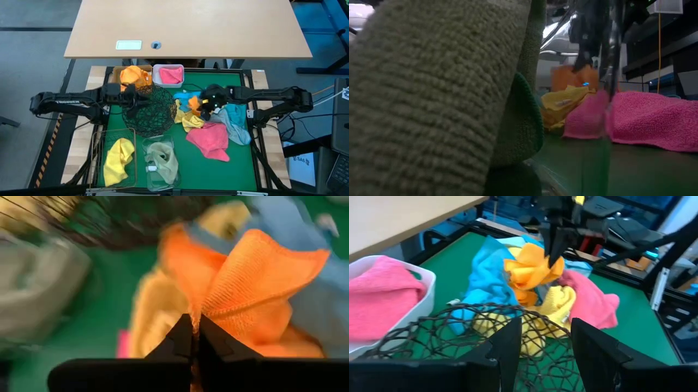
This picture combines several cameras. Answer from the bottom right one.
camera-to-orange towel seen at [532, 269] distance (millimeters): 365
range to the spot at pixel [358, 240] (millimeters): 456
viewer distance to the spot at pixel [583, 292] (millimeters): 435
